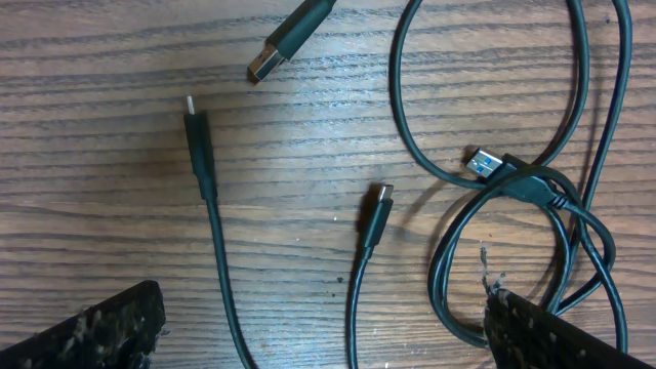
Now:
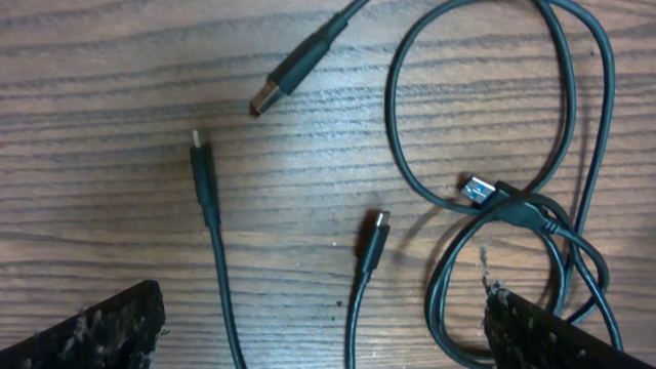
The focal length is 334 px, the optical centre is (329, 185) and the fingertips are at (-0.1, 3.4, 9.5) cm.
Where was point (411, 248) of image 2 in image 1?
[414, 223]
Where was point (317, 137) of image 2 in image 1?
[318, 107]
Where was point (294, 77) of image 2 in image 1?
[294, 40]
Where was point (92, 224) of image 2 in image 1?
[83, 196]
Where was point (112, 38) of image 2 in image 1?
out of view
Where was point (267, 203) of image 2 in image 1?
[265, 175]
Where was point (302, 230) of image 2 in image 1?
[302, 203]
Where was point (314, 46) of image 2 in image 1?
[315, 6]
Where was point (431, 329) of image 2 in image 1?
[434, 309]
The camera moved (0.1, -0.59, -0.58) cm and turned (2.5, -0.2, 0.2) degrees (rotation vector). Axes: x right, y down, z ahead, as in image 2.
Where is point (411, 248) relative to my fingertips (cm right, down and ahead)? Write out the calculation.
Match in image 1: (414, 223)
Lens distortion: small
With the camera's turn undone = (414, 223) rotated by (-2.5, 0.2, -0.2) degrees = (416, 238)
Shift in y = 238 - 248 = -10 px
Pixels from centre = 238 - 185 = 53 px
Depth = (focal length × move down - pixels from centre × move ahead) / shift = (334 × (-0.59) - 53 × (-0.58)) / (-10) = (-197.06 - (-30.74)) / (-10) = -166.32 / (-10) = 16.6 cm
Right of the camera = (x - centre x) × depth / focal length = (411 - 329) × 16.6 / 334 = 4.1 cm
Down from the camera = (y - centre y) × depth / focal length = (248 - 185) × 16.6 / 334 = 3.1 cm
From the fingertips = (right, down, depth) - fingertips = (4.1, 3.1, 16.6) - (-0.1, 3.4, 9.5) = (4.2, -0.3, 7.1) cm
Would closing now pinch that exact spot? no
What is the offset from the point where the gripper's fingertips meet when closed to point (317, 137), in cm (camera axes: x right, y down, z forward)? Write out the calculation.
Match in image 1: (318, 107)
Lens distortion: small
With the camera's turn undone = (318, 107) rotated by (-2.5, 0.2, -0.2) degrees = (319, 122)
Shift in y = 122 - 137 = -15 px
Pixels from centre = 122 - 185 = -63 px
Depth = (focal length × move down - pixels from centre × move ahead) / shift = (334 × (-0.59) - (-63) × (-0.58)) / (-15) = (-197.06 - 36.54) / (-15) = -233.6 / (-15) = 15.6 cm
Right of the camera = (x - centre x) × depth / focal length = (317 - 329) × 15.6 / 334 = -0.6 cm
Down from the camera = (y - centre y) × depth / focal length = (137 - 185) × 15.6 / 334 = -2.2 cm
From the fingertips = (right, down, depth) - fingertips = (-0.6, -2.2, 15.6) - (-0.1, 3.4, 9.5) = (-0.5, -5.6, 6.1) cm
Would closing now pinch that exact spot? no
